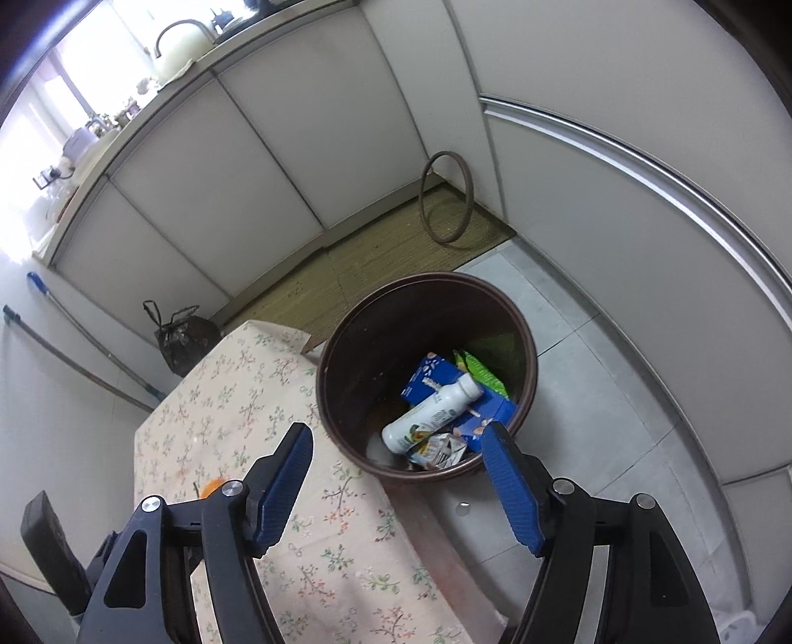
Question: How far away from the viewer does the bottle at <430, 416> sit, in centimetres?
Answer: 43 cm

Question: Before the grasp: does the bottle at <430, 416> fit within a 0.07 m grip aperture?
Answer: yes

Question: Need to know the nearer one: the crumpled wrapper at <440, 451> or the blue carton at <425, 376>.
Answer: the crumpled wrapper

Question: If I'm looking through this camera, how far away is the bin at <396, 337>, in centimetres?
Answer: 47 cm

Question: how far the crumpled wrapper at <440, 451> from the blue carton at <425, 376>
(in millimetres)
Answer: 134 mm

